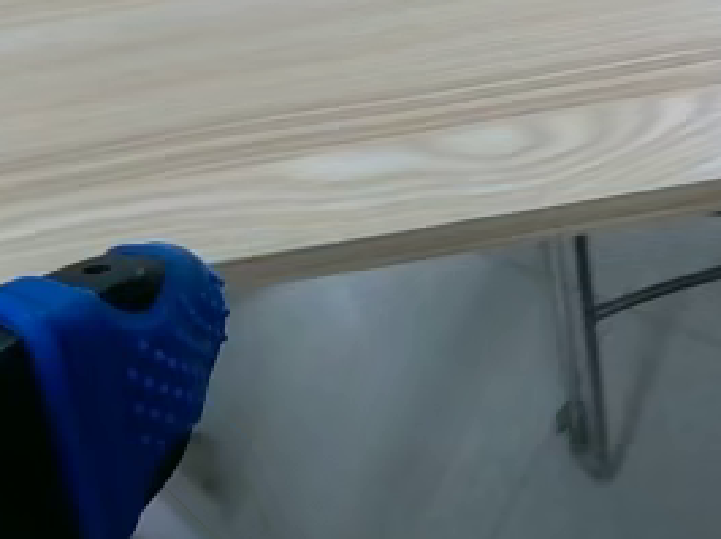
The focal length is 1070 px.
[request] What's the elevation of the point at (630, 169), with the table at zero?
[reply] 0.0 centimetres
